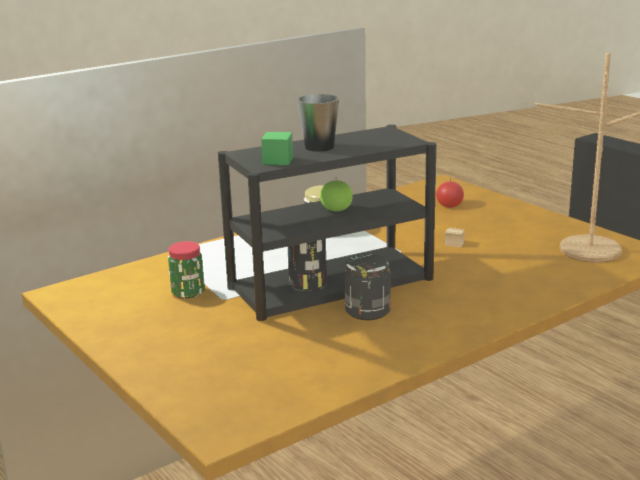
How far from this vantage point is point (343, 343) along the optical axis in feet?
5.26

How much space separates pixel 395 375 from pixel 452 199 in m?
0.78

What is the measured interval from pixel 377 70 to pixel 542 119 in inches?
45.37

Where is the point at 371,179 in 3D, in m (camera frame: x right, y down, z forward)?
(0.276, -0.325, 4.934)

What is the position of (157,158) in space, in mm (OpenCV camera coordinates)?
(-408, -205, 2309)

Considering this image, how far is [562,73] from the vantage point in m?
6.28

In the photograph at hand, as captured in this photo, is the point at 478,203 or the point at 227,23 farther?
the point at 227,23

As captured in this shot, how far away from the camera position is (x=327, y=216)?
1.76 metres

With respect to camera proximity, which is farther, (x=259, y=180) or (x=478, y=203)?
(x=478, y=203)

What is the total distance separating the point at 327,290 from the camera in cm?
176.0

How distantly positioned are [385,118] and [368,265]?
168.84 inches

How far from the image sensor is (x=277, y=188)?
8.410ft

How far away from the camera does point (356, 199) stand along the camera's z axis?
6.050 feet

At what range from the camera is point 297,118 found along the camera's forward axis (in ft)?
8.32

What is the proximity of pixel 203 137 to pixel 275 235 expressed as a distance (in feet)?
2.54

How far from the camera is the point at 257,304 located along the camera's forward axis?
167.4 cm

